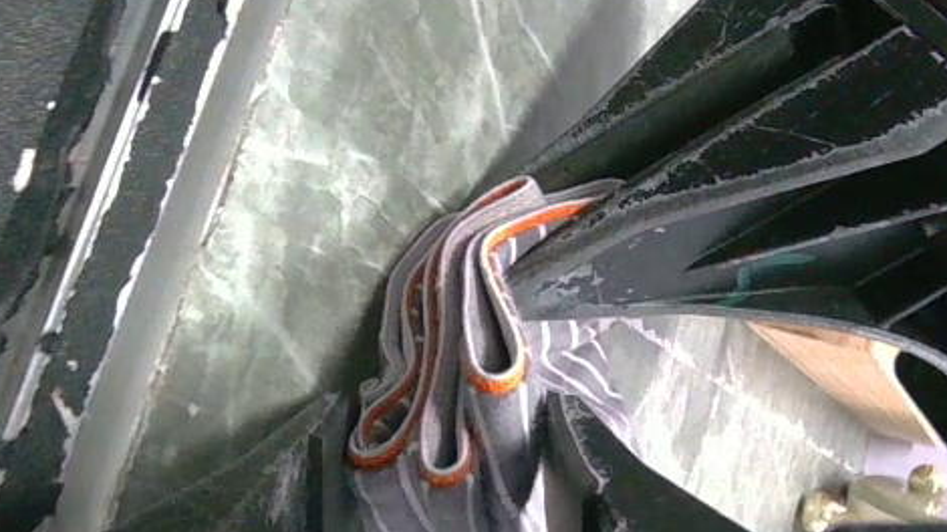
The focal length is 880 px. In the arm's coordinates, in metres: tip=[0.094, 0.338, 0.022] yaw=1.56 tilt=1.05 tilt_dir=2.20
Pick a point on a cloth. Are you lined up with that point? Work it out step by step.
Cloth: pixel (446, 460)
Where the gripper would land if it went straight down: (449, 416)
Offset right in the picture ≈ -0.009 m
Offset up in the picture ≈ -0.002 m
Picture right, in the arm's axes = (cos(yaw), sin(yaw)) = (cos(1.56), sin(1.56)) = (0.011, 1.000)
Picture up, in the arm's axes = (-sin(yaw), cos(yaw)) = (-1.000, 0.011)
Move = offset right × picture right + offset up × picture up = -0.009 × (0.011, 1.000) + (-0.002) × (-1.000, 0.011) = (0.002, -0.009) m
Goal = tip + move = (0.094, 0.338) + (0.002, -0.009) = (0.096, 0.329) m
Length of the move = √(0.002² + (-0.009)²) = 0.009 m
Lined up (within 0.02 m)? 0.009 < 0.02, so yes
